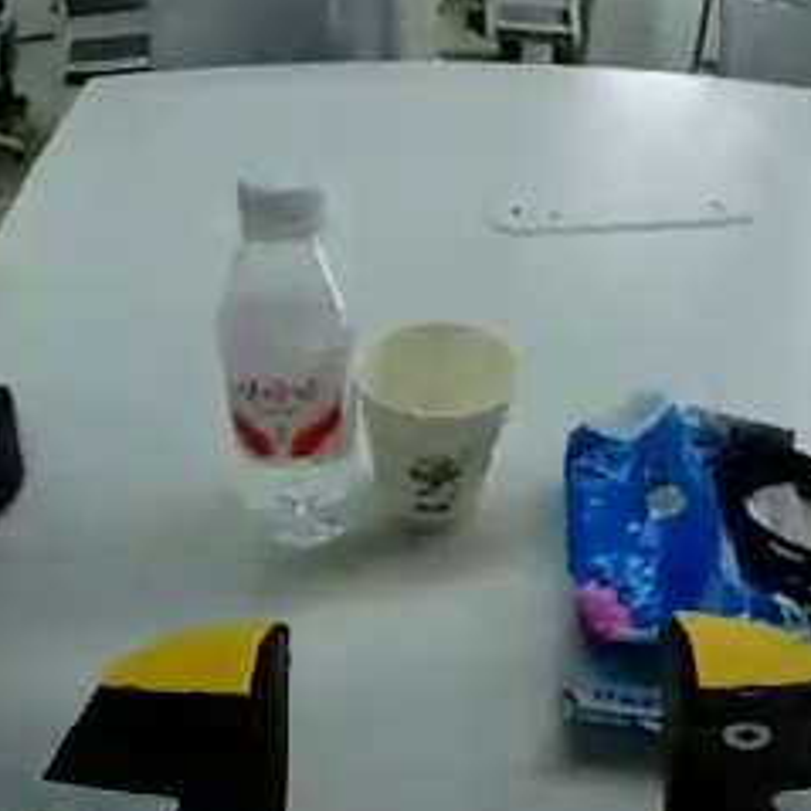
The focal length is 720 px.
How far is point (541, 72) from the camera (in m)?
1.13
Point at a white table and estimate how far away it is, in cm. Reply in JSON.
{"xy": [656, 167], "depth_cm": 80.2}
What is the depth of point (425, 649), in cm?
27.8
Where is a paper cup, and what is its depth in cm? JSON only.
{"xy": [439, 425], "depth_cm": 29.2}
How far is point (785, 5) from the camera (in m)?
1.61
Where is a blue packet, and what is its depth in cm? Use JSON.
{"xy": [639, 524], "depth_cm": 32.0}
